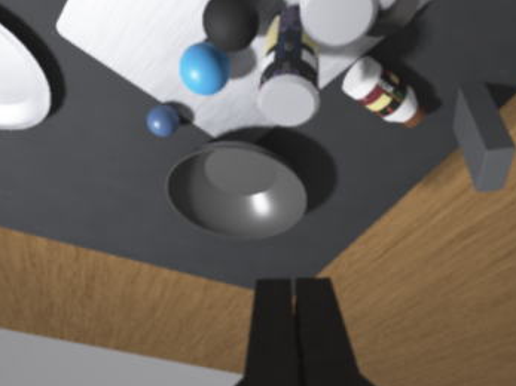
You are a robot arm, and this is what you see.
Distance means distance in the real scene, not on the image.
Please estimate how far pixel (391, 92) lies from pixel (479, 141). 4.1 inches
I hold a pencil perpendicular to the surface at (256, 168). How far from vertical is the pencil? 0 deg
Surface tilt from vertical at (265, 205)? 49 deg
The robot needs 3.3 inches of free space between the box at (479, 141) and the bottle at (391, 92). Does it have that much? no
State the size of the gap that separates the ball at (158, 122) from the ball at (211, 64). 2.3 inches
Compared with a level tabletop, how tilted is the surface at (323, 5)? 0 deg
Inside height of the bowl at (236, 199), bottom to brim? 2.1 inches
